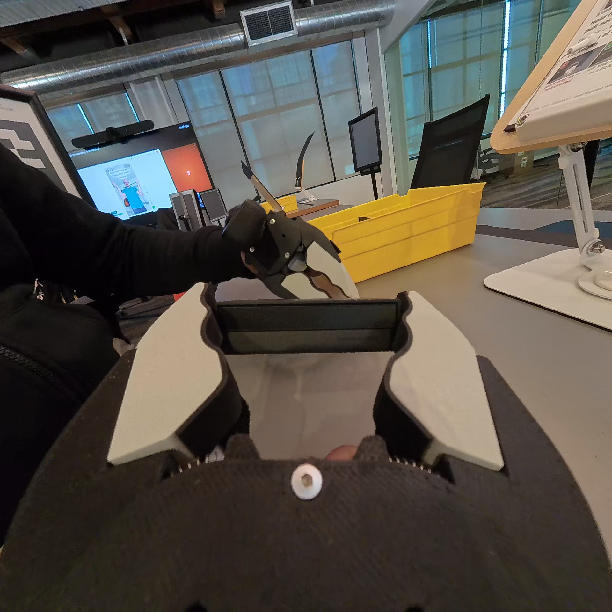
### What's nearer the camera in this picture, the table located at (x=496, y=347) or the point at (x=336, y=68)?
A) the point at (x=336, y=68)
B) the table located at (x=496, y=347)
B) the table located at (x=496, y=347)

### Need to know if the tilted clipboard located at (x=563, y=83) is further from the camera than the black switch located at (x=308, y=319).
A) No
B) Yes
B) Yes

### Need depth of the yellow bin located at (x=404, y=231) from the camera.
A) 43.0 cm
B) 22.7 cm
A) 43.0 cm

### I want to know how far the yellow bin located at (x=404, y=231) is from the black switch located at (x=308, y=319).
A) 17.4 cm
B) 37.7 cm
B) 37.7 cm

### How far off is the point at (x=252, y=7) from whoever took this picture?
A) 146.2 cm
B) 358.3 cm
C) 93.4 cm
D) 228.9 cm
B) 358.3 cm

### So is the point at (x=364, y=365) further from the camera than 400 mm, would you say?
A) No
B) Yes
A) No

